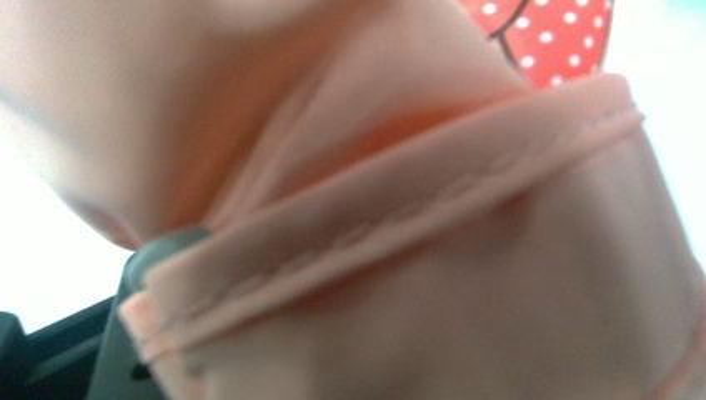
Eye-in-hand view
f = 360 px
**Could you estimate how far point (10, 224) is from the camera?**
The depth is 107 mm.

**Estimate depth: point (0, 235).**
It's about 106 mm away.

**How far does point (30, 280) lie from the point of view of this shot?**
It's roughly 104 mm from the lens.

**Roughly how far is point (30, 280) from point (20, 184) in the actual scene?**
30 mm

